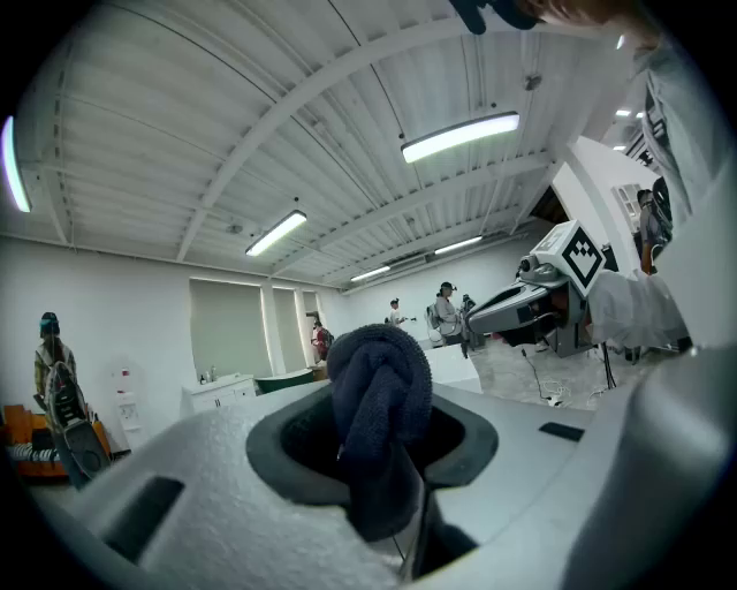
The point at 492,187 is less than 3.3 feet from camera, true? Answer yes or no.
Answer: No.
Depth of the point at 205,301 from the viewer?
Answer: 7.8 feet.
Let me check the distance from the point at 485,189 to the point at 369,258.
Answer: 9.6 feet.
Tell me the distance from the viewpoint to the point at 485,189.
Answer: 7.7 feet.
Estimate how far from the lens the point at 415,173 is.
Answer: 6.2 feet.
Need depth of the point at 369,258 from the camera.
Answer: 14.2 feet.
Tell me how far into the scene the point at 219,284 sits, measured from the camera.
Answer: 8.8 feet.
